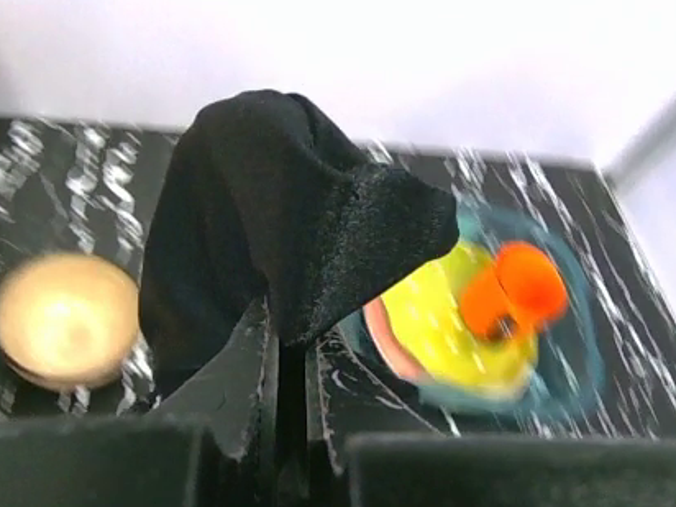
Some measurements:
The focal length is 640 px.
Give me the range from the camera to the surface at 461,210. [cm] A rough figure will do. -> Around 79 cm.
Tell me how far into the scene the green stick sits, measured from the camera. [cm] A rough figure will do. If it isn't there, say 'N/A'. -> N/A
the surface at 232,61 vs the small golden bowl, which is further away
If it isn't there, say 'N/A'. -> The surface at 232,61, I'd say.
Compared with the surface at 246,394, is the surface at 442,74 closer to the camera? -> No
